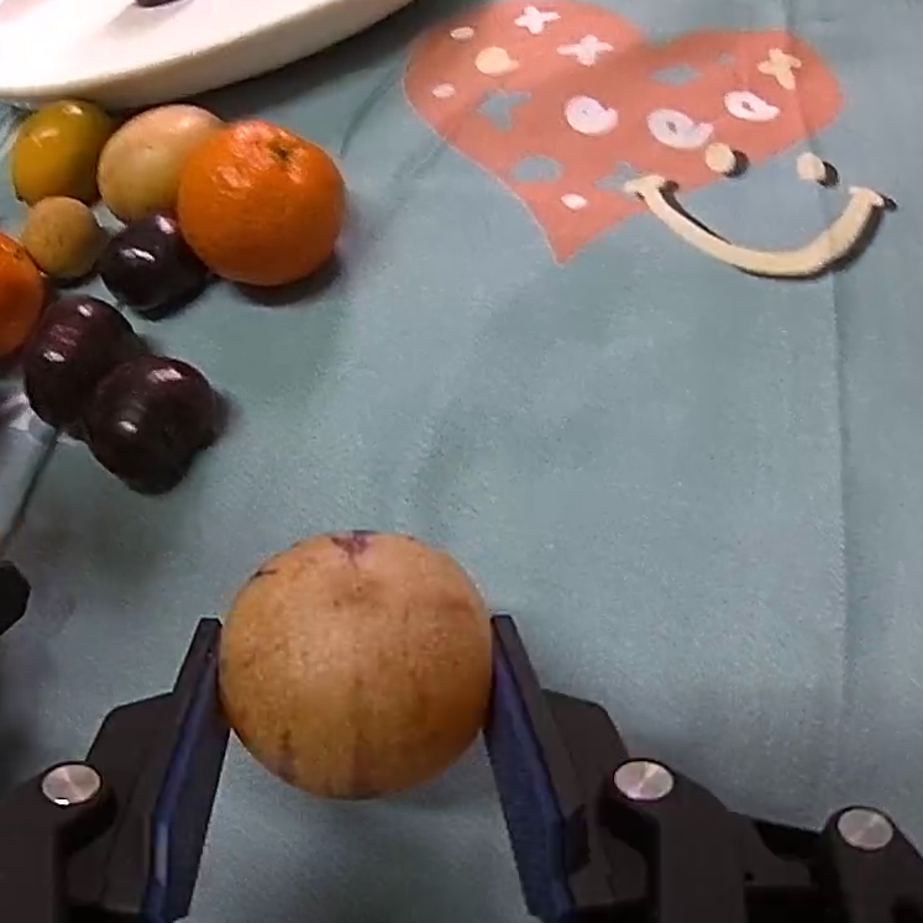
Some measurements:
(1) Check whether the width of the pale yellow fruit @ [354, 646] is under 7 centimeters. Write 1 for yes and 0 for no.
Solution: 1
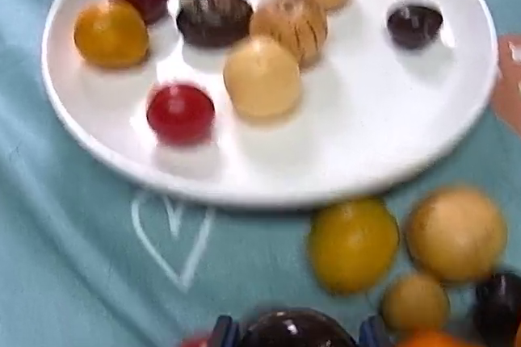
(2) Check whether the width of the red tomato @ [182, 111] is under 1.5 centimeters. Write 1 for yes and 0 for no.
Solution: 0
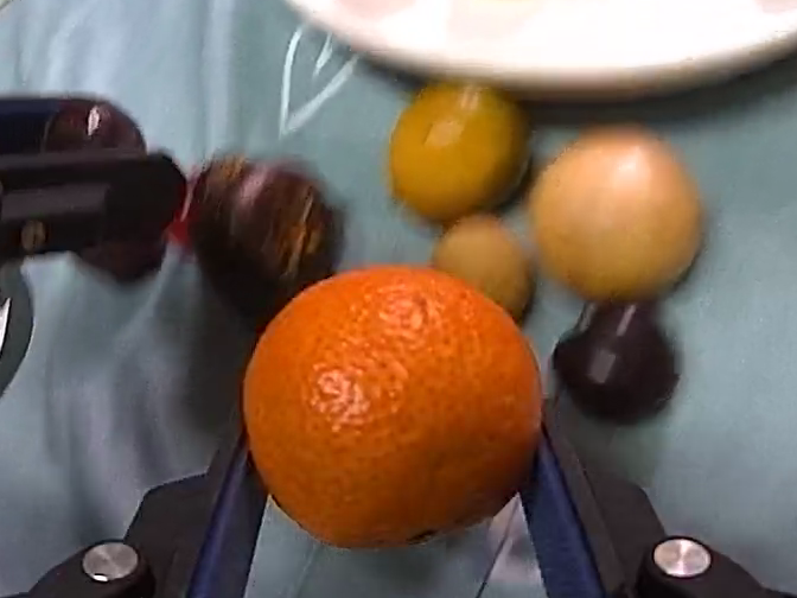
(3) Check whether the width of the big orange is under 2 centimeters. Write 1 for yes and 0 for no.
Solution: 0
